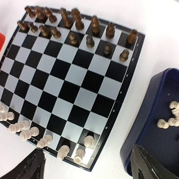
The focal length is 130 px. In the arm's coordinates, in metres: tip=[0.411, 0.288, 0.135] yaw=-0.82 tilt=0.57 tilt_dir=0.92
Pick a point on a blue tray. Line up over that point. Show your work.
Blue tray: at (147, 122)
Spot straight below the gripper: (95, 127)
Offset right in the image ≈ 0.077 m
Offset up in the image ≈ 0.011 m
Image right, in the arm's axes = (cos(yaw), sin(yaw)) = (cos(-0.82), sin(-0.82)) = (0.682, -0.731)
Image up, in the arm's axes = (-sin(yaw), cos(yaw)) = (0.731, 0.682)
Move = offset right × image right + offset up × image up = 0.077 × (0.682, -0.731) + 0.011 × (0.731, 0.682) = (0.061, -0.049) m
Goal = tip + move = (0.411, 0.288) + (0.061, -0.049) = (0.472, 0.239) m
Distance to move = √(0.061² + (-0.049)²) = 0.078 m
Lined up before the move (within 0.02 m)? 0.078 ≥ 0.02, so no
